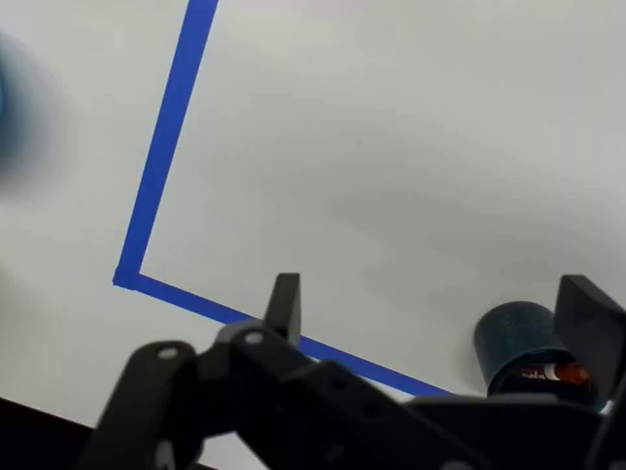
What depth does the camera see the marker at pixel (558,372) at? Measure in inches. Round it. Somewhere near 17in.
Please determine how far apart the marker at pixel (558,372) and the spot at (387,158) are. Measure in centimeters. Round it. I get 25cm.
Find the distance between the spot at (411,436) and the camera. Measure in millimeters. About 75mm.
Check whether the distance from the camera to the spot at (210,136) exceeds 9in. yes
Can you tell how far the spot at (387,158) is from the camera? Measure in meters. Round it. 0.46m, roughly.
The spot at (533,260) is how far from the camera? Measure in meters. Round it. Maybe 0.49m.
